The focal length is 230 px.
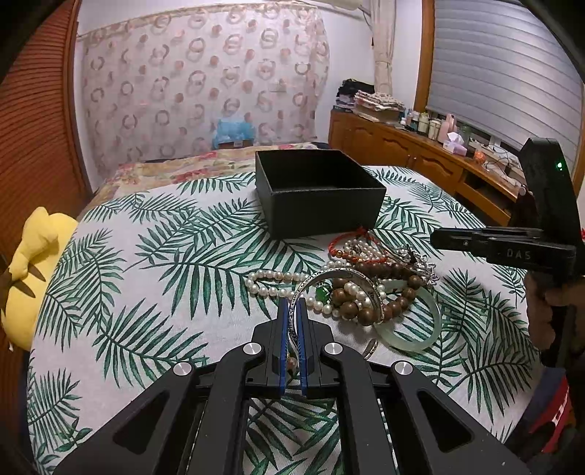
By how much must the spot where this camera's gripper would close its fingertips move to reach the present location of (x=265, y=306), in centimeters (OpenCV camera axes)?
(-2.1, 1.1, 4.6)

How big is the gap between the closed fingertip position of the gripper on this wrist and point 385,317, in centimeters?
7.9

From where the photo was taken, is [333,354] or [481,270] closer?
[333,354]

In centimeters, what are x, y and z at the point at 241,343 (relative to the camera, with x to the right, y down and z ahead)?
(-3.7, 6.9, 15.1)

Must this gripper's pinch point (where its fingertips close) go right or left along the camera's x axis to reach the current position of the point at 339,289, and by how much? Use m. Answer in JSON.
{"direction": "right", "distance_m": 0.037}

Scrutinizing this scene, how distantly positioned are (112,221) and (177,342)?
229mm

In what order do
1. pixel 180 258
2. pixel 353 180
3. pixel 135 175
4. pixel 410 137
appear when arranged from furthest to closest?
pixel 410 137, pixel 135 175, pixel 353 180, pixel 180 258

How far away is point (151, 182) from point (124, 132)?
1.107 metres

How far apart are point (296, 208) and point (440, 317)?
0.577 feet

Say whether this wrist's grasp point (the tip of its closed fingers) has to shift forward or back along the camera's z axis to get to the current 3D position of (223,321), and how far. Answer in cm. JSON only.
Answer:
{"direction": "forward", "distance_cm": 3.2}

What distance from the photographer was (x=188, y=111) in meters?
1.557

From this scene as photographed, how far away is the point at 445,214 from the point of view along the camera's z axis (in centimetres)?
31.6

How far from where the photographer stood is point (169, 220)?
25.3 cm

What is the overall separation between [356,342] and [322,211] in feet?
0.430

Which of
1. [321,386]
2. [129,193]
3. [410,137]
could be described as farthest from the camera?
[410,137]

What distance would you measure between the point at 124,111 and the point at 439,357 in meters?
2.339

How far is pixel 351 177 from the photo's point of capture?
292 millimetres

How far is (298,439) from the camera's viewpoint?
10.1 centimetres

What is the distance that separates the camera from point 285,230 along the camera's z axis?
0.231 metres

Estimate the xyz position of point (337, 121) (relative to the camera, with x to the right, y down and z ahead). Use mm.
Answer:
(451, -1275, 1962)

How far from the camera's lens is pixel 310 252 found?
0.228 meters

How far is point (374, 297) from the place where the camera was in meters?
0.134

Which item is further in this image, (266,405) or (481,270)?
(481,270)

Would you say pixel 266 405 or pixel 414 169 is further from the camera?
pixel 414 169

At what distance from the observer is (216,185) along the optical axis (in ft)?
1.069

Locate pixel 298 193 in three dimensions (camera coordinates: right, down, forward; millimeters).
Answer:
(6, -52, 204)

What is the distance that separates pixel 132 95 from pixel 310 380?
2.252 metres
